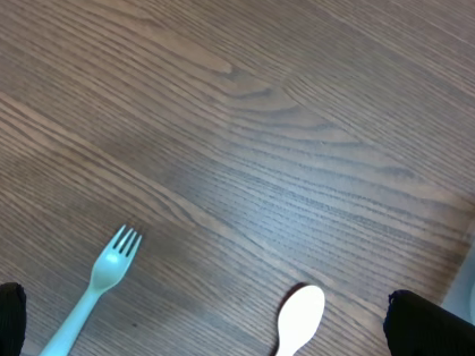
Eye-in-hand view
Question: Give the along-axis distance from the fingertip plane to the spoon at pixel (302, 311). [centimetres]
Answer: About 15.3 cm

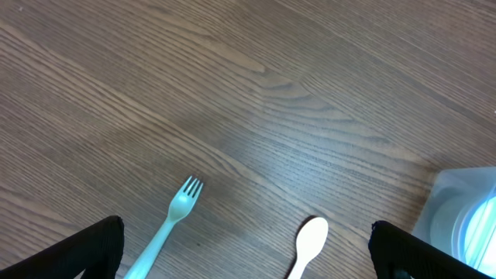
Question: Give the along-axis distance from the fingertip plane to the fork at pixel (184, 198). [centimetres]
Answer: About 16.6 cm

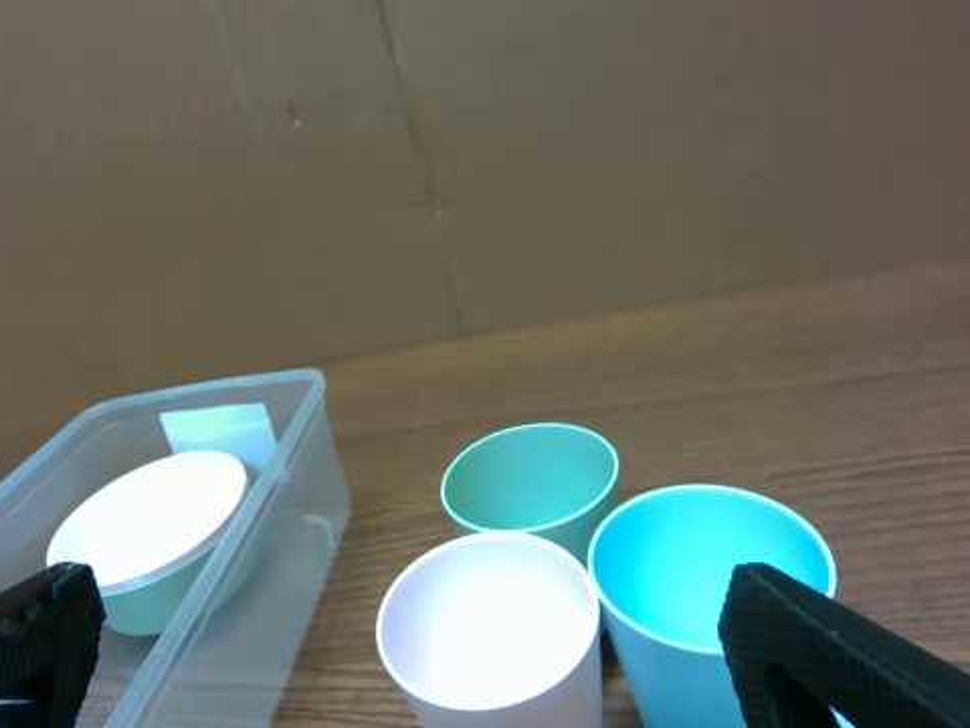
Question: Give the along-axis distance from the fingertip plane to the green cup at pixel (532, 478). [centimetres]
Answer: About 20.1 cm

